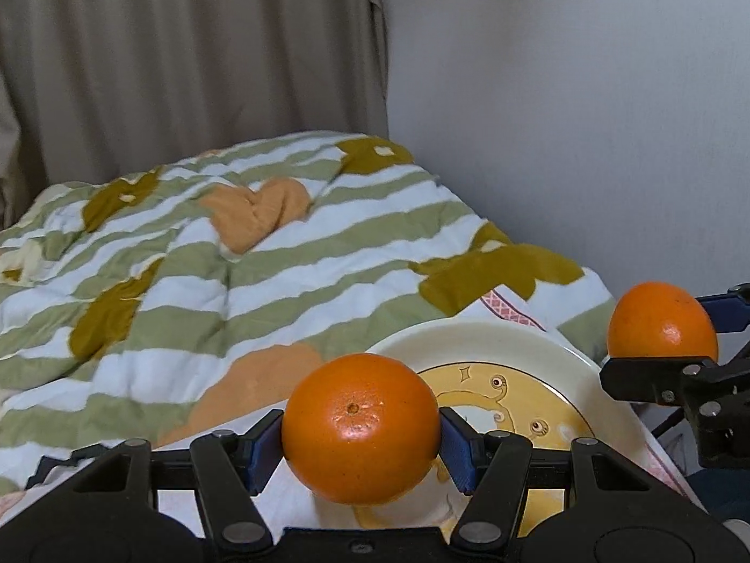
Question: What's the actual width across the orange at <361, 423> (cm)? A rough figure will do. Just the number.
Answer: 5

Question: How far from the camera would you say the orange at <361, 423> is (cm)? A rough figure will do. Just the number.
Answer: 12

